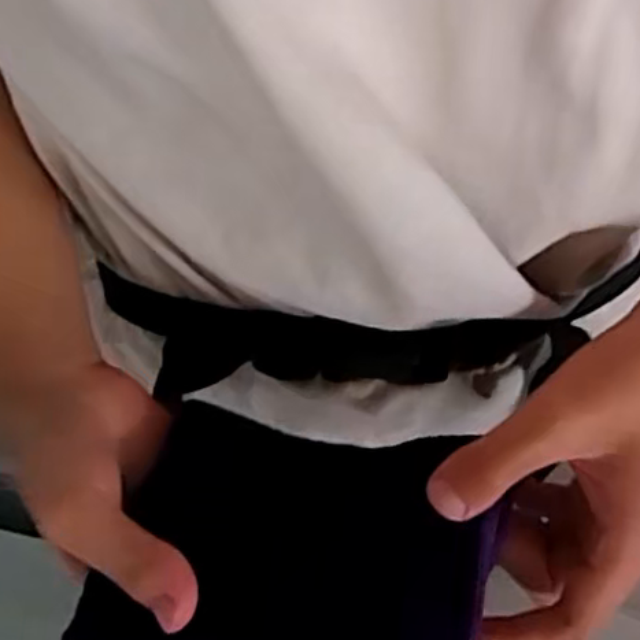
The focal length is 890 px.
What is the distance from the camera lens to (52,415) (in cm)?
33.8

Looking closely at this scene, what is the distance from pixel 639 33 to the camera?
9.75 inches

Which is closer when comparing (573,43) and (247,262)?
(573,43)

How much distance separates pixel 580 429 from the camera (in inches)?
12.07

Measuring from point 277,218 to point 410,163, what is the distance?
58 mm

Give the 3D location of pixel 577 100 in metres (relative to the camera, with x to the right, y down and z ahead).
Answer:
(0.077, -0.065, 0.264)

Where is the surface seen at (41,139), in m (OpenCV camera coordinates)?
(-0.115, -0.075, 0.378)

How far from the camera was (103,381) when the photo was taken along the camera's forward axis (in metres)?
0.37

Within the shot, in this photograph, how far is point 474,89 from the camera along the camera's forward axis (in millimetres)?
264

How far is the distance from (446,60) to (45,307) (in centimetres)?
20.2

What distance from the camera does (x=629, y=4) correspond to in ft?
0.79

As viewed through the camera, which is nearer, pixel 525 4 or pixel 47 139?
pixel 525 4

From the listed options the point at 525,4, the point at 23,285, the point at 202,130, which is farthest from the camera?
the point at 23,285

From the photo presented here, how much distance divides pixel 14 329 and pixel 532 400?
206 millimetres

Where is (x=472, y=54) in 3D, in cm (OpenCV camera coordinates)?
(4.3, -7.6, 25.4)

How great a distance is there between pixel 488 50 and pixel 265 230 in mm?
98

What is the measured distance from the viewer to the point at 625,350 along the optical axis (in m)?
0.31

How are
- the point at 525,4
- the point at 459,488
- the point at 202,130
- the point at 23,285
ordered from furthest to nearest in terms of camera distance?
the point at 23,285 → the point at 459,488 → the point at 202,130 → the point at 525,4

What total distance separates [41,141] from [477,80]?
0.20 meters

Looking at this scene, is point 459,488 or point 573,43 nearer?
point 573,43

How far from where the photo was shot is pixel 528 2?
23.7 centimetres

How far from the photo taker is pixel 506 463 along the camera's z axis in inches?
12.38

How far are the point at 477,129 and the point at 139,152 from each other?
11.4 centimetres
